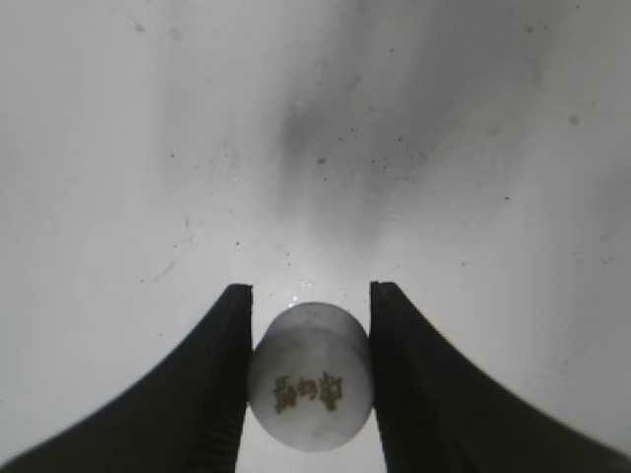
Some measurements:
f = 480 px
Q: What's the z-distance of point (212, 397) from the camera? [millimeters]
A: about 75 mm
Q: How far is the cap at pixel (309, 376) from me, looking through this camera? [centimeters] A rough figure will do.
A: about 10 cm
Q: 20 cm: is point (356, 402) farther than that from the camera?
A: no
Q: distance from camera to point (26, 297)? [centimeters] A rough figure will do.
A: about 18 cm
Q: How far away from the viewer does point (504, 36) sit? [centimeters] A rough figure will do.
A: about 13 cm
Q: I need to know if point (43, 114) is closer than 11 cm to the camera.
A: no
